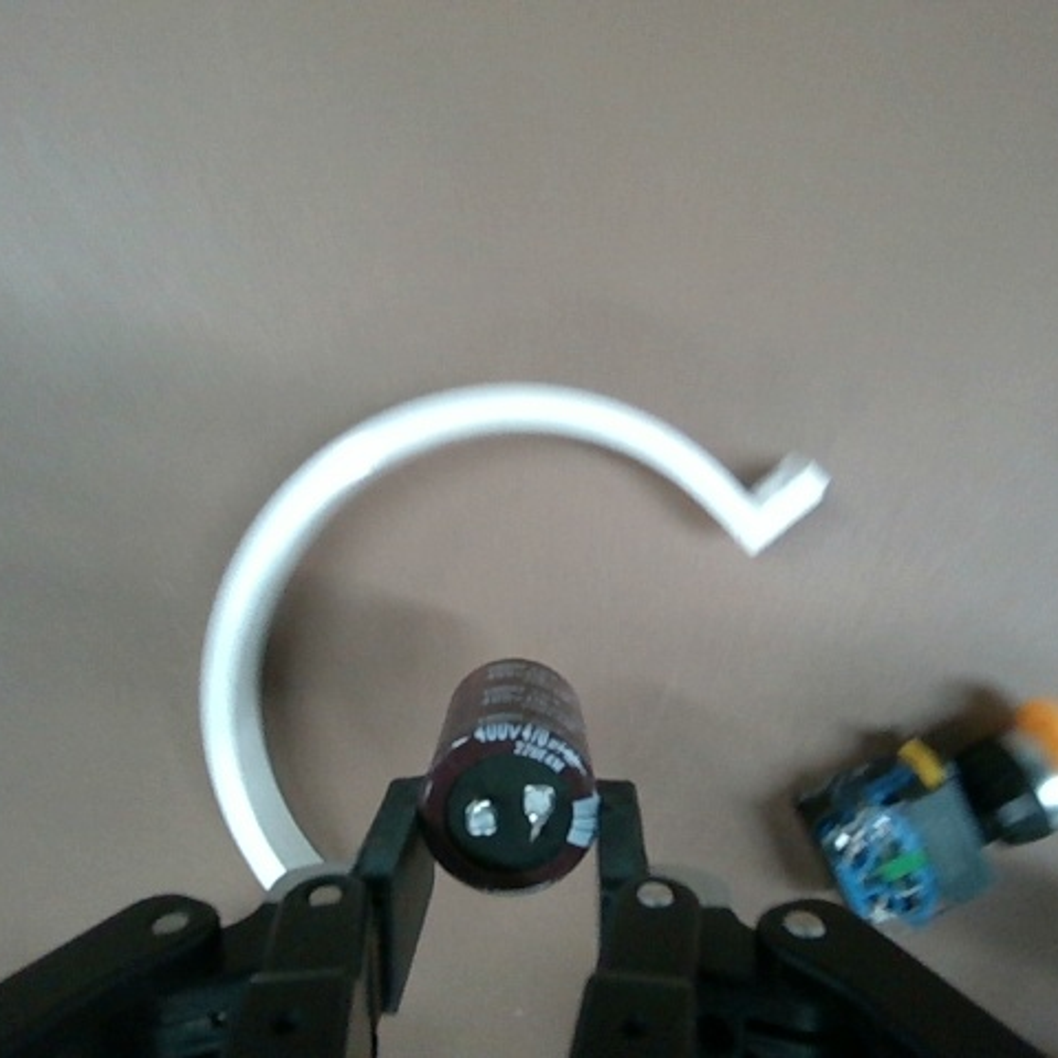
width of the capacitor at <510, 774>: 2.9 centimetres
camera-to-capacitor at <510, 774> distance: 14.4 centimetres
